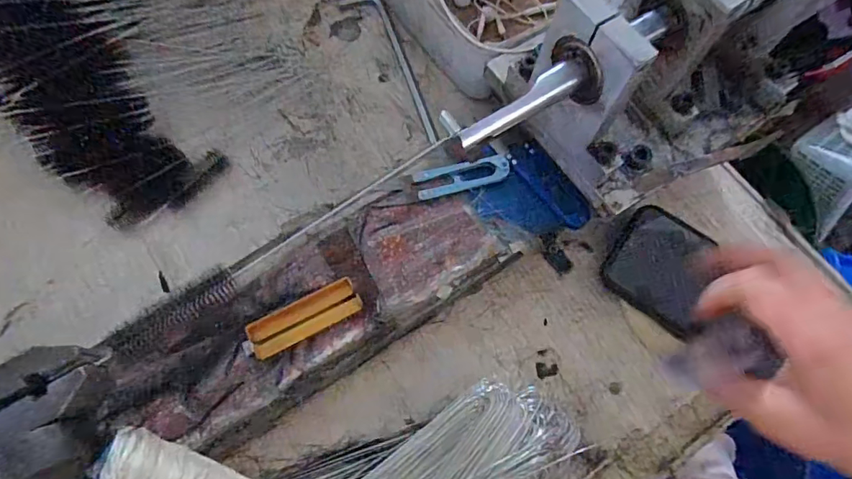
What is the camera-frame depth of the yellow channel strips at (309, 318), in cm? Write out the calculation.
Opposite edges: (244, 348), (355, 293)
Physical span across the view ≈ 8.1 cm
Span in the image = √((355 - 244)² + (348 - 293)²) = 124 px
Focal length ≈ 500 px
Distance from the camera = focal length × physical span / span in the image = 500 × 8.1 / 124 = 32.7 cm
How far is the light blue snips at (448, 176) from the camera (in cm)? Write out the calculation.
Opposite edges: (401, 189), (511, 165)
Physical span across the view ≈ 8.3 cm
Span in the image = √((511 - 401)² + (189 - 165)²) = 113 px
Distance from the camera = focal length × physical span / span in the image = 500 × 8.3 / 113 = 36.7 cm
